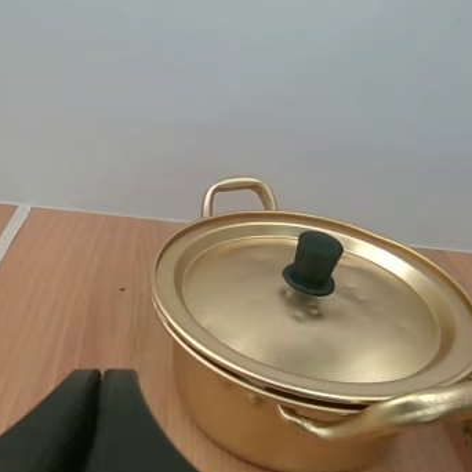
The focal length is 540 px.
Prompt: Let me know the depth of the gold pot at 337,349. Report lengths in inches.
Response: 9.6

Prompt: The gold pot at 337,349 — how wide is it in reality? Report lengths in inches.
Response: 6.1

